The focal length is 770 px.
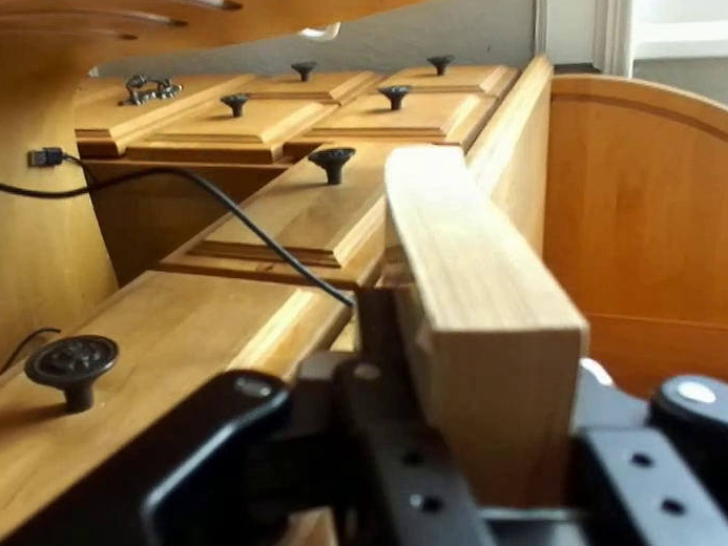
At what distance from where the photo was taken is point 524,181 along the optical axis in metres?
0.682

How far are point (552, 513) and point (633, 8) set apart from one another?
87.8cm

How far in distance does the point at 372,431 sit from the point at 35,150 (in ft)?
1.781

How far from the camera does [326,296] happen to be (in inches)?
13.26

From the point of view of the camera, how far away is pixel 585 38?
902 mm

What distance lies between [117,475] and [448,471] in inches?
1.65

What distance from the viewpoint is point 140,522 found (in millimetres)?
89

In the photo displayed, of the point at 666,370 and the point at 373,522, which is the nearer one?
the point at 373,522

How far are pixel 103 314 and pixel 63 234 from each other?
1.058 ft

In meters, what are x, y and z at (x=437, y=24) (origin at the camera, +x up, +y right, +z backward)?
(0.302, 0.087, -0.942)

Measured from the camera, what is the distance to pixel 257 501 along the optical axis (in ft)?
0.400

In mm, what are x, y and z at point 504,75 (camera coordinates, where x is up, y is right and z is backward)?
(211, 147, -833)

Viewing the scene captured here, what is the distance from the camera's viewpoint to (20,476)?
0.727 ft

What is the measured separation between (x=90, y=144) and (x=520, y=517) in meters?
0.634

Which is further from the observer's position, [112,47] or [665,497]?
[112,47]

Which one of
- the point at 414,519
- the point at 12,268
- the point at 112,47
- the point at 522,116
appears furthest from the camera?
the point at 522,116

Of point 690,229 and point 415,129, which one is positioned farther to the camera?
point 690,229

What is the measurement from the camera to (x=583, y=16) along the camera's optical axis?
0.894 m

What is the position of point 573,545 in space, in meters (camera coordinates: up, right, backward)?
(-0.032, 0.024, -0.094)

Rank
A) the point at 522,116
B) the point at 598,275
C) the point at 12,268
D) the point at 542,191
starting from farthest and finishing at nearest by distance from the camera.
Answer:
the point at 598,275 > the point at 542,191 > the point at 522,116 > the point at 12,268

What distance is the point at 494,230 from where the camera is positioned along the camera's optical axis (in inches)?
5.54

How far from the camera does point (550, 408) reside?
0.110 metres
